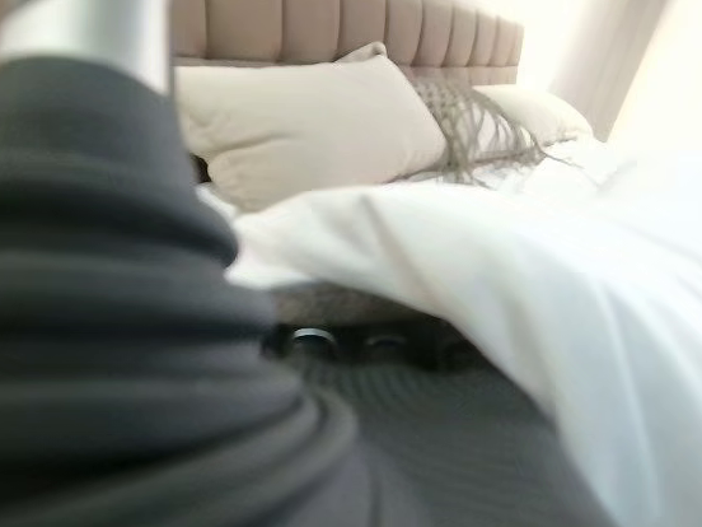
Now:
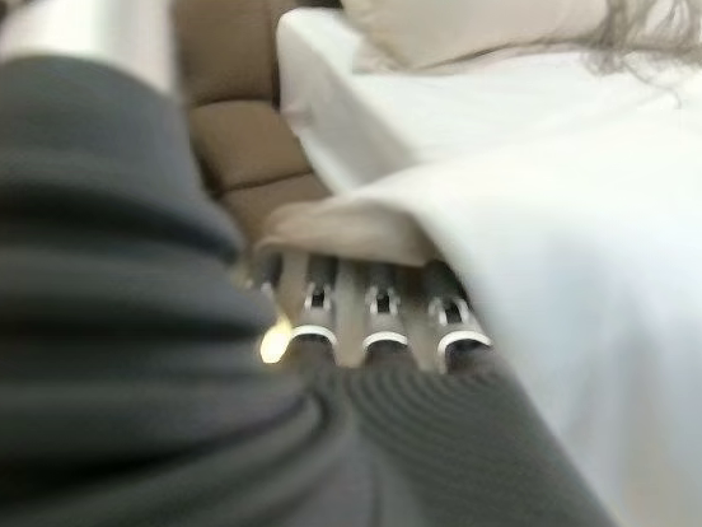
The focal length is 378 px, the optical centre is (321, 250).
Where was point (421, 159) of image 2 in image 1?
hidden
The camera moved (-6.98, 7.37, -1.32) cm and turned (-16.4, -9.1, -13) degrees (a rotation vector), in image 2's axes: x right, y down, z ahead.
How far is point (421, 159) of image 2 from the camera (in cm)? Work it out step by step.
Match in image 1: hidden, so can't triangulate
Estimated depth ≈ 47.3 cm
